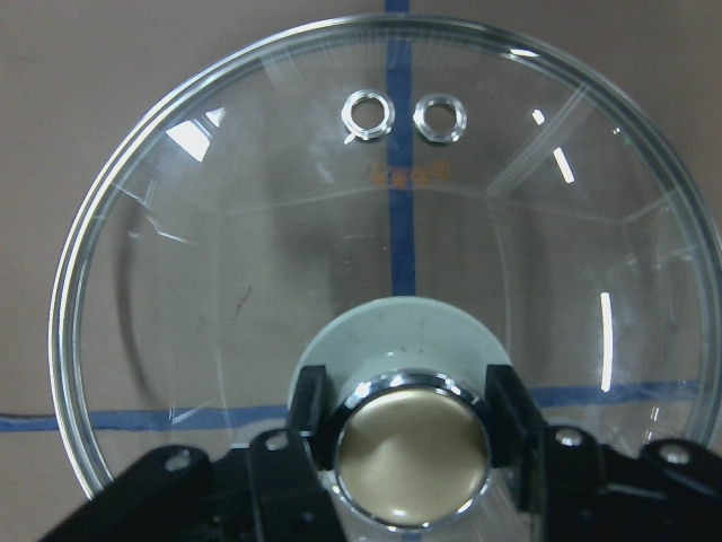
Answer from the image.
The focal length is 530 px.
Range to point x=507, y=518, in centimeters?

24.4 cm

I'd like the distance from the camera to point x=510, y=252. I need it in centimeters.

25.6 cm

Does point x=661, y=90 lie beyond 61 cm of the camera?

Nope

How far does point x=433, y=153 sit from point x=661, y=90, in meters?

0.114 m

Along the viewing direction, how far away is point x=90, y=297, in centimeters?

25.6 cm

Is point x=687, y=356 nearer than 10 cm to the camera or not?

Nope

